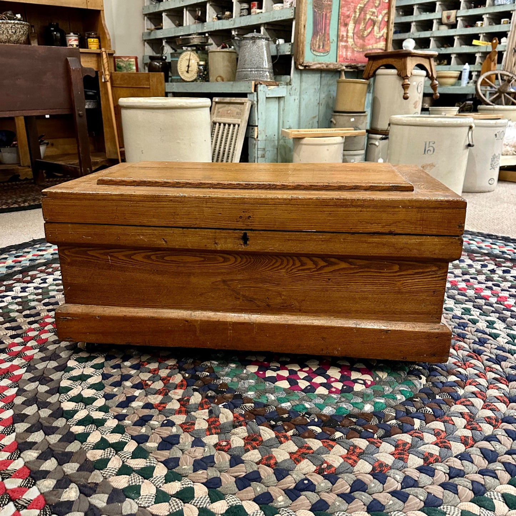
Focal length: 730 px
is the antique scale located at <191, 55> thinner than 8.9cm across no
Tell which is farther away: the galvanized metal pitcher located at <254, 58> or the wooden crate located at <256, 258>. the galvanized metal pitcher
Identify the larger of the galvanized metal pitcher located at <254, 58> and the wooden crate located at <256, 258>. the wooden crate
